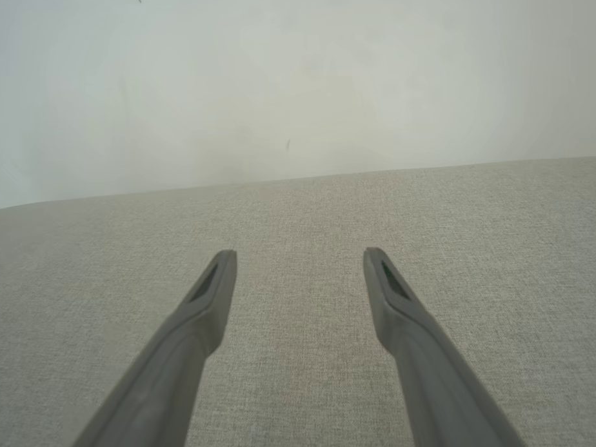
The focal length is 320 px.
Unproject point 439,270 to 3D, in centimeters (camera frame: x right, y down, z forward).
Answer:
(10.3, 3.4, 21.9)

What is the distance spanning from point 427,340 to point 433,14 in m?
0.515

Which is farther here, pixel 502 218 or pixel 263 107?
pixel 263 107

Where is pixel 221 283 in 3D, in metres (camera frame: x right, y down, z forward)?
(-0.023, 0.018, 0.094)

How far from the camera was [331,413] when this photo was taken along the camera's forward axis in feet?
0.496

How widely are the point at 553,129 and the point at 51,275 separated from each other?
0.688 meters

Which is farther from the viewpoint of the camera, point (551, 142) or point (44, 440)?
point (551, 142)

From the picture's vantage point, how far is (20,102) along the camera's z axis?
1.987 ft

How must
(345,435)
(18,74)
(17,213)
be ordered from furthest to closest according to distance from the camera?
(18,74) > (17,213) > (345,435)

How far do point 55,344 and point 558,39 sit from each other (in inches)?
26.44

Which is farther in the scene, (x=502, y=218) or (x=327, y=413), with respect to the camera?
(x=502, y=218)

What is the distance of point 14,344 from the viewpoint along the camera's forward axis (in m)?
0.227

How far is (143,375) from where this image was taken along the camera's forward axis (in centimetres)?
6.5

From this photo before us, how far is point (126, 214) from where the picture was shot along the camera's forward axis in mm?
392

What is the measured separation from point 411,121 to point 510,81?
14.9cm

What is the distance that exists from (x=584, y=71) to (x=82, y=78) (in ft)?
2.609

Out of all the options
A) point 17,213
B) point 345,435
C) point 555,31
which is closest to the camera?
point 345,435

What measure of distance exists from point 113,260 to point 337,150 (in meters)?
0.388

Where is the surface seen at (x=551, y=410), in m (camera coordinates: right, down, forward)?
(0.121, 0.089, 0.132)

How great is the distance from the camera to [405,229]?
0.268m

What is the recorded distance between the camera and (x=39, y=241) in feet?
1.185

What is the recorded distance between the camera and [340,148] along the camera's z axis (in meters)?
0.552

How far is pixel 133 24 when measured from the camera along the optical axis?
513 millimetres
